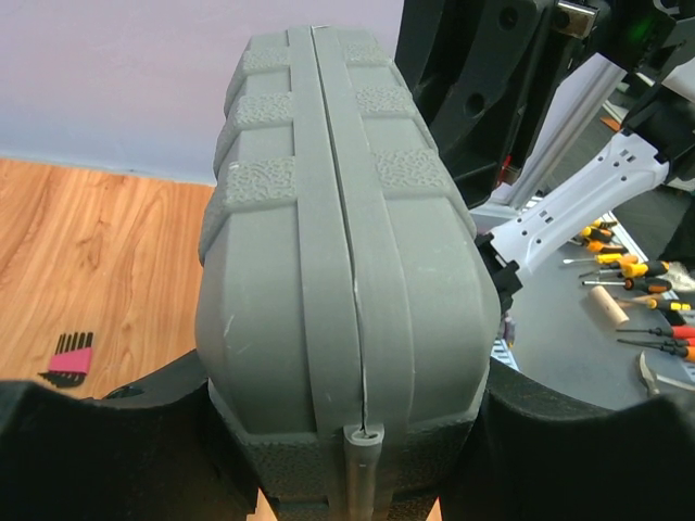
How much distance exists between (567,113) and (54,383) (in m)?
0.83

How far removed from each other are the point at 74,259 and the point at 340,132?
0.54m

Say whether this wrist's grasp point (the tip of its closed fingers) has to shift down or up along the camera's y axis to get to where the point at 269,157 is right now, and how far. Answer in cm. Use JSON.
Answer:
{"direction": "up", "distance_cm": 3.9}

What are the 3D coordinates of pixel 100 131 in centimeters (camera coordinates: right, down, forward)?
(-38.4, -20.0, 63.5)

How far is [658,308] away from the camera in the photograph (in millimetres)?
767

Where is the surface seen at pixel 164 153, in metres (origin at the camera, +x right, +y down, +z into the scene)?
(-0.305, -0.178, 0.677)

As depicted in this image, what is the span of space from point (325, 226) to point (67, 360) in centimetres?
46.4

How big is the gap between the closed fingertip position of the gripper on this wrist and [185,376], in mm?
73

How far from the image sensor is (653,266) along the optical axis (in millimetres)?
801

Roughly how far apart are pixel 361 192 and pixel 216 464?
0.177 feet

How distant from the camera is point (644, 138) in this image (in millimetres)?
452

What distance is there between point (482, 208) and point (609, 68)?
12.00 inches

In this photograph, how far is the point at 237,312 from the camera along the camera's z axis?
63 millimetres

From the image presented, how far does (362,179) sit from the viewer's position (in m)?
0.08

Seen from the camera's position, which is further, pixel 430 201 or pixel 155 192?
pixel 155 192

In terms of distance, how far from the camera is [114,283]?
500 mm

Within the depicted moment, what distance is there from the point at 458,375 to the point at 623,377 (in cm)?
71.1

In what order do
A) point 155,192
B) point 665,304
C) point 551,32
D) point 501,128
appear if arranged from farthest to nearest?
point 665,304 > point 155,192 > point 501,128 > point 551,32

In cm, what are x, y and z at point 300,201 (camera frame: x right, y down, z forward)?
(-0.9, -1.1, 7.4)

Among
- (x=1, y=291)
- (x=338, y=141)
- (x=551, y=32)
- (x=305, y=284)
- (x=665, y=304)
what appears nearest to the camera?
(x=305, y=284)

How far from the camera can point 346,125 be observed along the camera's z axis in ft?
0.29

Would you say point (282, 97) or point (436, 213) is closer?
point (436, 213)

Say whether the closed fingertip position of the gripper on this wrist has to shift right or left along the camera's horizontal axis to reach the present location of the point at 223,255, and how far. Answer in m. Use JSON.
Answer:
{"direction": "left", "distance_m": 0.020}

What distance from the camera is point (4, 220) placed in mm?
512

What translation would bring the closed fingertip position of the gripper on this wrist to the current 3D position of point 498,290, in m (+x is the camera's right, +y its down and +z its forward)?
(0.173, 0.012, 0.355)

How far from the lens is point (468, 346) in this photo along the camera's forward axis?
6.5 centimetres

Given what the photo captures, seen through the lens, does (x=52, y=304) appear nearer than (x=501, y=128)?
No
